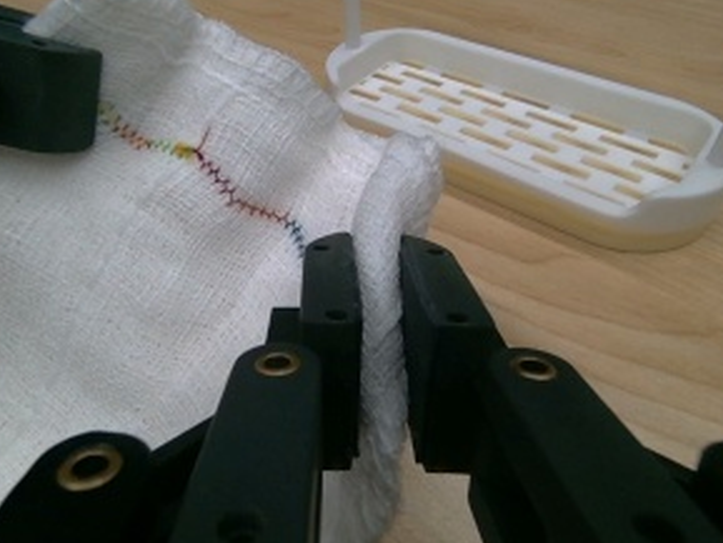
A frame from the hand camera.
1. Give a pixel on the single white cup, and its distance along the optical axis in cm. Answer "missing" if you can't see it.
missing
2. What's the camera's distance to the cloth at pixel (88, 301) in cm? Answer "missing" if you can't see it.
12.4 cm
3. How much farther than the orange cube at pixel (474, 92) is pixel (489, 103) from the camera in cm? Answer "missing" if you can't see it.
missing
